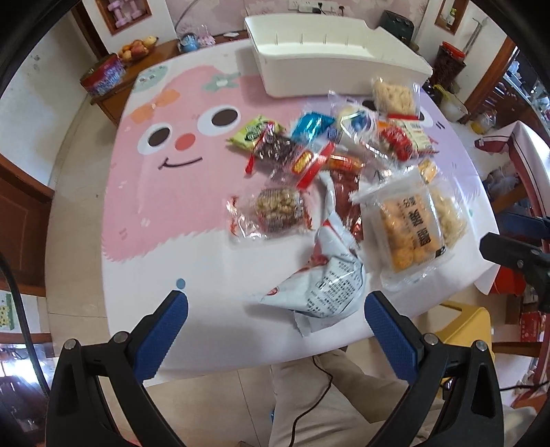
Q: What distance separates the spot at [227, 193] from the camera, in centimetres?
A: 25.4
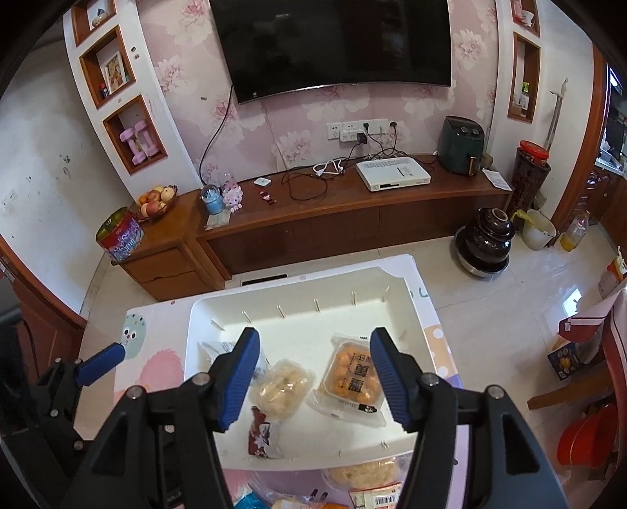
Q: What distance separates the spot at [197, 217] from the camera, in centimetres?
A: 105.5
